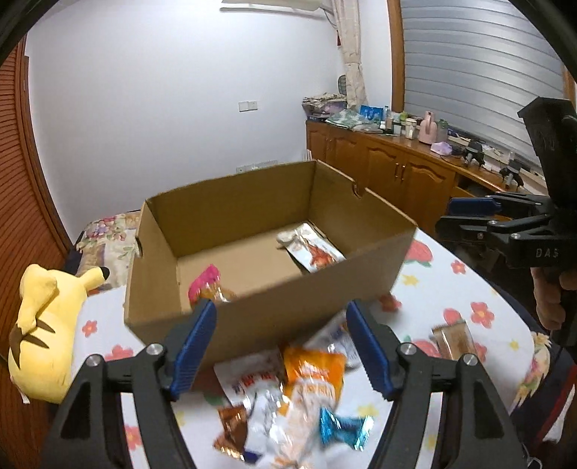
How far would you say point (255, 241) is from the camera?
409 mm

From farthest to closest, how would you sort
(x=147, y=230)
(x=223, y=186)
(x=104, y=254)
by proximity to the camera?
(x=104, y=254) > (x=223, y=186) > (x=147, y=230)

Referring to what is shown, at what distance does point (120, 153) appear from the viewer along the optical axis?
1.418 metres

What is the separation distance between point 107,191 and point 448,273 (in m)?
2.207

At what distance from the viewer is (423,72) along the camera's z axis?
48.52 inches

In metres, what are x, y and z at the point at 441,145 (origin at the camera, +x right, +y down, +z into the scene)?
(0.940, -0.550, 1.108)

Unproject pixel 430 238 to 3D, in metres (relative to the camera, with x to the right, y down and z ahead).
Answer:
(0.286, 0.006, 0.402)

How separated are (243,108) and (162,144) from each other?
29.62 inches

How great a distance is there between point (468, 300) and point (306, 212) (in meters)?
0.341

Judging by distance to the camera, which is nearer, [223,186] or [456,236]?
[456,236]

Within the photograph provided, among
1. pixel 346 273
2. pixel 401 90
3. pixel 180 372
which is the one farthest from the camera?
pixel 401 90

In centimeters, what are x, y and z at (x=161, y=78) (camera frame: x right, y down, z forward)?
(-97.5, -123.3, 129.1)

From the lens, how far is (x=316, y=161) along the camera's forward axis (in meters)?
0.398

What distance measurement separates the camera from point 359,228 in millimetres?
328

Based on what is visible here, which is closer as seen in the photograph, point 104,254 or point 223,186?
point 223,186

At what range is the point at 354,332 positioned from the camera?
3.69 inches

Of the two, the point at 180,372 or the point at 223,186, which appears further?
the point at 223,186

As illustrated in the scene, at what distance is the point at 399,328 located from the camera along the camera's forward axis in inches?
10.19

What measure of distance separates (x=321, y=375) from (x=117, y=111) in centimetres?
204.0

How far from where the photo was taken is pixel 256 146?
2.030 meters

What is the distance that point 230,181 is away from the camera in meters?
0.353

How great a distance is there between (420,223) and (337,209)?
127.0 centimetres

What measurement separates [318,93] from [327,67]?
317mm
